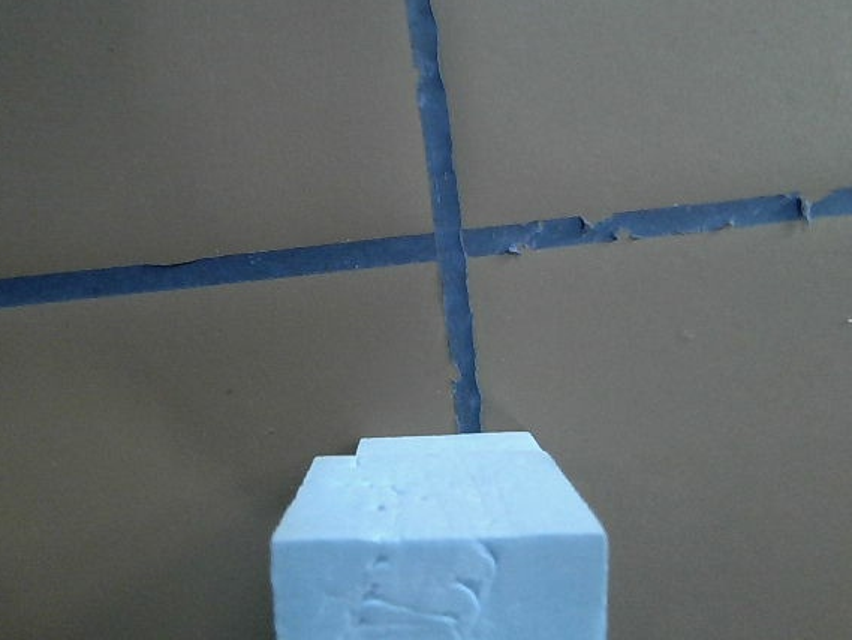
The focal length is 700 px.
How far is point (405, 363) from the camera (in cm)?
24.4
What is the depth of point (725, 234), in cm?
24.8
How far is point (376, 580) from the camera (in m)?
0.151
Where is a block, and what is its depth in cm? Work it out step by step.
Location: (439, 535)
Endpoints: (273, 536), (605, 536)
Size in the image = 605 − 273 = 332 px
Physical size ≈ 7.3 cm
Depth = focal length × physical size ÷ size in the image = 700 × 7.3 ÷ 332 = 15.4 cm
